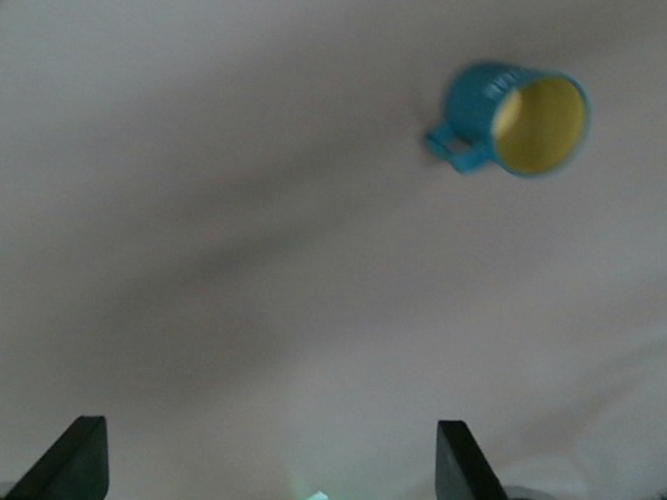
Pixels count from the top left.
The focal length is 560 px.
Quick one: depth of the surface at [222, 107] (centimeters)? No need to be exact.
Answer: 45 centimeters
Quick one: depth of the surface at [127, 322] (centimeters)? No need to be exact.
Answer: 51 centimeters
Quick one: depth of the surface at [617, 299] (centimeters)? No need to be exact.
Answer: 64 centimeters
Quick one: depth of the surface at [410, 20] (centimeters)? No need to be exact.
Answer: 45 centimeters
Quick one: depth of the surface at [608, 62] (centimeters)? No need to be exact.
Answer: 51 centimeters
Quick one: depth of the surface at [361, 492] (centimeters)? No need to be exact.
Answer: 68 centimeters
